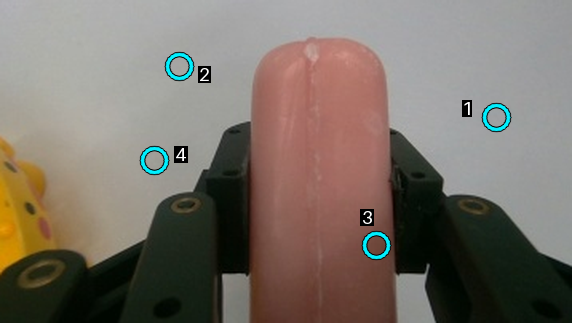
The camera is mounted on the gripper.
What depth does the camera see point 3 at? ~7.5 centimeters
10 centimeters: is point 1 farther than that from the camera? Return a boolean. true
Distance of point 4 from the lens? ~19.6 centimeters
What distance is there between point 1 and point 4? ~20.6 centimeters
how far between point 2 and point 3 ~18.1 centimeters
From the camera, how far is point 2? ~21.5 centimeters
